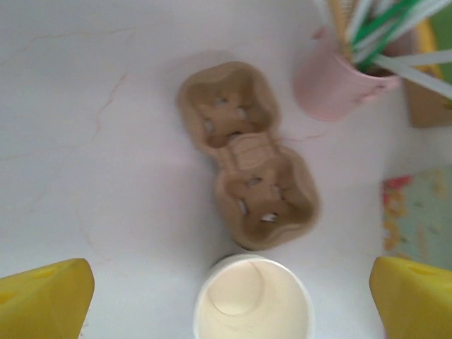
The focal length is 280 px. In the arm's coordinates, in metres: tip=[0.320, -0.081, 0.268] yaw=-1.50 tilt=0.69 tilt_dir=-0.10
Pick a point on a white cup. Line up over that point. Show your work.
White cup: pixel (253, 300)
Where the gripper would land: (203, 245)
Error right in the image ≈ 0.053 m
Error up in the image ≈ -0.059 m
Image right, in the arm's axes = (cos(yaw), sin(yaw)) = (cos(-1.50), sin(-1.50)) = (0.071, -0.997)
Image up, in the arm's axes = (-sin(yaw), cos(yaw)) = (0.997, 0.071)
Move = error right × image right + error up × image up = 0.053 × (0.071, -0.997) + (-0.059) × (0.997, 0.071) = (-0.055, -0.057) m
New position = tip + move = (0.320, -0.081) + (-0.055, -0.057) = (0.265, -0.138) m
Length of the move = √((-0.055)² + (-0.057)²) = 0.079 m
Lined up to begin with (within 0.02 m)? 0.079 ≥ 0.02, so no
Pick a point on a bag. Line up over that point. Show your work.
Bag: pixel (417, 212)
Where the gripper would land: (203, 245)
Error right in the image ≈ 0.229 m
Error up in the image ≈ 0.032 m
Image right, in the arm's axes = (cos(yaw), sin(yaw)) = (cos(-1.50), sin(-1.50)) = (0.071, -0.997)
Image up, in the arm's axes = (-sin(yaw), cos(yaw)) = (0.997, 0.071)
Move = error right × image right + error up × image up = 0.229 × (0.071, -0.997) + 0.032 × (0.997, 0.071) = (0.048, -0.226) m
New position = tip + move = (0.320, -0.081) + (0.048, -0.226) = (0.368, -0.307) m
Length of the move = √(0.048² + (-0.226)²) = 0.231 m
Lined up to begin with (within 0.02 m)? 0.231 ≥ 0.02, so no
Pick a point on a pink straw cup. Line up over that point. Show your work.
Pink straw cup: pixel (331, 88)
Where the gripper would land: (203, 245)
Error right in the image ≈ 0.136 m
Error up in the image ≈ 0.165 m
Image right, in the arm's axes = (cos(yaw), sin(yaw)) = (cos(-1.50), sin(-1.50)) = (0.071, -0.997)
Image up, in the arm's axes = (-sin(yaw), cos(yaw)) = (0.997, 0.071)
Move = error right × image right + error up × image up = 0.136 × (0.071, -0.997) + 0.165 × (0.997, 0.071) = (0.174, -0.124) m
New position = tip + move = (0.320, -0.081) + (0.174, -0.124) = (0.494, -0.205) m
Length of the move = √(0.174² + (-0.124)²) = 0.214 m
Lined up to begin with (within 0.02 m)? 0.214 ≥ 0.02, so no
